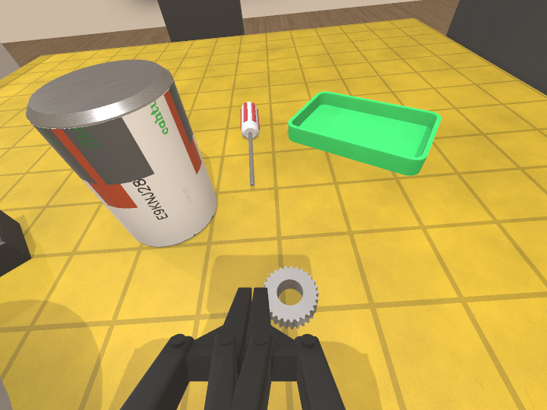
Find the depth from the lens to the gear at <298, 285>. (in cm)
~15.1 cm
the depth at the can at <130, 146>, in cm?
~12.4 cm
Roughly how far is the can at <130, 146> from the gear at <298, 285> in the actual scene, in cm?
~12.1 cm
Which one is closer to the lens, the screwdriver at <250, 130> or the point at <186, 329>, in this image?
The point at <186, 329>
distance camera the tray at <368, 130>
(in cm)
~26.8 cm
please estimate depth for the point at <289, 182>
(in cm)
~22.8 cm
